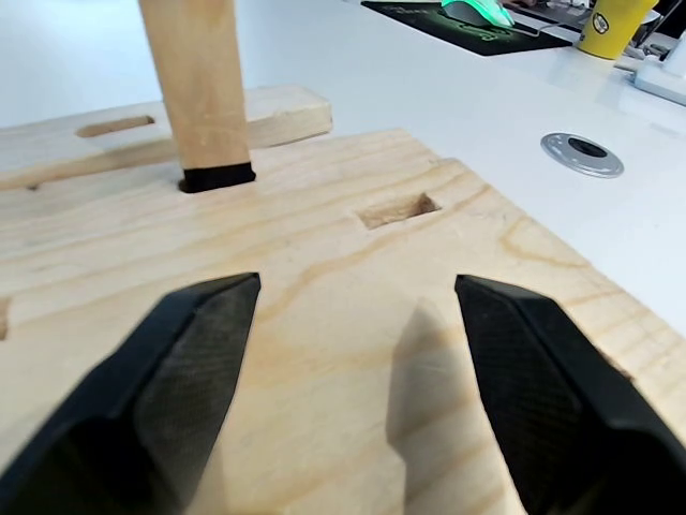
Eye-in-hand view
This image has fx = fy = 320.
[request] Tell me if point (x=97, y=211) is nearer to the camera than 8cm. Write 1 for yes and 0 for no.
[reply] 0
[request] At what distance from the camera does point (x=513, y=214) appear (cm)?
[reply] 14.1cm
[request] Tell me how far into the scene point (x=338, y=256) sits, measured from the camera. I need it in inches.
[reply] 4.7in
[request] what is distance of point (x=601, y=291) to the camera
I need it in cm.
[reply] 11.7cm
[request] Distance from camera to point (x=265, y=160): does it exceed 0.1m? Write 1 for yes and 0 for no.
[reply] 1
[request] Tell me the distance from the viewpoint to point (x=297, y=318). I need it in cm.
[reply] 10.3cm
